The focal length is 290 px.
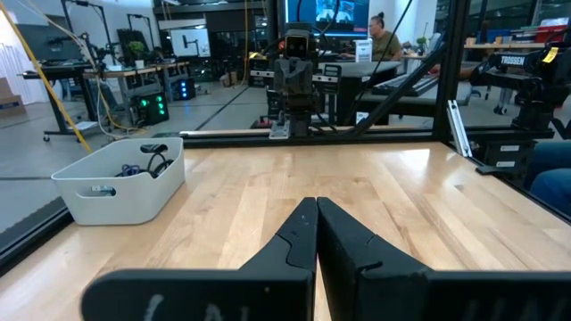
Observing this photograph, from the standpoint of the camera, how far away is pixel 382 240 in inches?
2.77

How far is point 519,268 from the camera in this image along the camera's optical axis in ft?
1.055

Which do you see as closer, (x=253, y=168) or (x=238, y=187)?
(x=238, y=187)

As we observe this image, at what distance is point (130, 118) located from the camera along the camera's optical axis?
440.0 centimetres

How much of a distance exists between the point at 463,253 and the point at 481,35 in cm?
614.3

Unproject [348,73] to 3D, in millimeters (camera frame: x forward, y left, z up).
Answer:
(1054, -221, 328)

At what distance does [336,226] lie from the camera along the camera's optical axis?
0.259 ft

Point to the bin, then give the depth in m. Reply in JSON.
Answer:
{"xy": [120, 182], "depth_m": 0.399}

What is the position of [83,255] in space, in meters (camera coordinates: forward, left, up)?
(0.375, 0.268, -0.121)

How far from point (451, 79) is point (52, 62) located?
457.7 centimetres

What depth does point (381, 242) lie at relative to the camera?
0.226ft

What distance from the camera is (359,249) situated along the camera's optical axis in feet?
0.216

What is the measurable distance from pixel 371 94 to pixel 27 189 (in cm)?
305.5

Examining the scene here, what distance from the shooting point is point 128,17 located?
4.904 meters

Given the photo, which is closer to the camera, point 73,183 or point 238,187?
point 73,183

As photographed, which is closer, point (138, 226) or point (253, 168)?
point (138, 226)

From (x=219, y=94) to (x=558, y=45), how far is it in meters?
6.217

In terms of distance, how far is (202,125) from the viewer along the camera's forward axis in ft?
14.210
